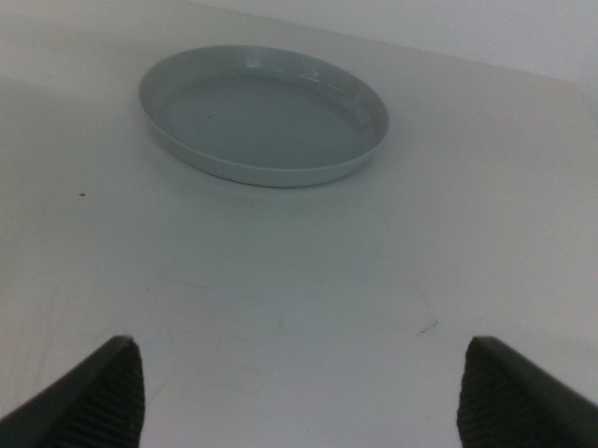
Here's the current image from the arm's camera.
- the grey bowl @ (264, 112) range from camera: 17.3 inches.
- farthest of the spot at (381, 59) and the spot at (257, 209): The spot at (381, 59).
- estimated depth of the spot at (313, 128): 17.0 inches.
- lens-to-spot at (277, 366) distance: 10.1 inches.
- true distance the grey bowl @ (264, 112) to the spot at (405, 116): 4.8 inches.
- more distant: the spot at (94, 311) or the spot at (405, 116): The spot at (405, 116).
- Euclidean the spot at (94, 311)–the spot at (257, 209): 4.8 inches.
